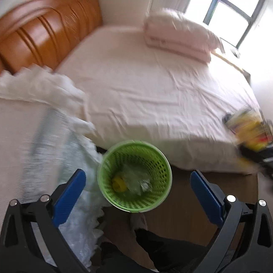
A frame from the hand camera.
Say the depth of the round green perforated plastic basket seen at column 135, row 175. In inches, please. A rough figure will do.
24 inches.
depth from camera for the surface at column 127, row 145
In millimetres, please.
500 millimetres.
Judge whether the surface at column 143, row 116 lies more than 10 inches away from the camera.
Yes.
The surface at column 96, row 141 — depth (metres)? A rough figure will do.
0.55 metres.
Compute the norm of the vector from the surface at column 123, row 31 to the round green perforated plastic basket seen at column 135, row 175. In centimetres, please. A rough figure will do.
137 centimetres.
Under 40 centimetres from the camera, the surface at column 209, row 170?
No.
